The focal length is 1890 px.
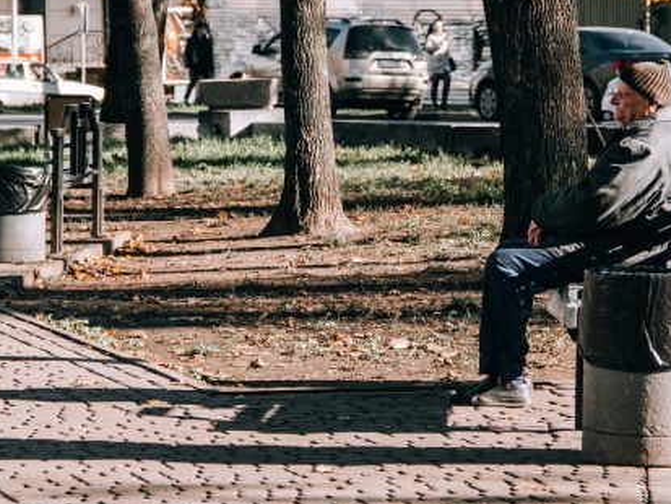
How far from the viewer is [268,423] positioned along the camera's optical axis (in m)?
8.10

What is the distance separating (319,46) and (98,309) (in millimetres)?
3824

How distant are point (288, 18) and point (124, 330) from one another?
4413 mm

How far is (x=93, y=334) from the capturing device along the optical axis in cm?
1070

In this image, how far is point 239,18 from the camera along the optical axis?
163 feet

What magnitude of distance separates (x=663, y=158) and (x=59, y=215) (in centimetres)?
721

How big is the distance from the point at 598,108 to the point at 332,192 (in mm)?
13699

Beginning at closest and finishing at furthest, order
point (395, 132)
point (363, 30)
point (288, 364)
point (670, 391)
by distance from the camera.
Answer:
point (670, 391)
point (288, 364)
point (395, 132)
point (363, 30)

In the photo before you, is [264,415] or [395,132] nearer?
[264,415]

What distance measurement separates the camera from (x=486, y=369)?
8.19 metres

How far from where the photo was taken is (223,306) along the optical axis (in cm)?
1181

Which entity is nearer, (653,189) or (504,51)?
(653,189)

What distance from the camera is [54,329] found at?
10.8 m

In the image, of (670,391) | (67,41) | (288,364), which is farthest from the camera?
(67,41)

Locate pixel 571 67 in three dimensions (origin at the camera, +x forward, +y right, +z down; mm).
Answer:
(10669, 1340, -1048)

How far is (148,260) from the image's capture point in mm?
14162

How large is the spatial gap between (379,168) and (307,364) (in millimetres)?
10828

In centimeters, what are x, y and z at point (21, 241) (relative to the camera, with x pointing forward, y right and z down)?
(1380, -228, -8)

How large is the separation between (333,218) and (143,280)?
2.25 m

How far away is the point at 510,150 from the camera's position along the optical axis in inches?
425

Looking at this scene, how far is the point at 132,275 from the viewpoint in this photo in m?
13.3

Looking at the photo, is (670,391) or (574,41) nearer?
(670,391)

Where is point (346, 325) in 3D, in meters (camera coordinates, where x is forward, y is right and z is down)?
(10.94, 0.07, 0.43)
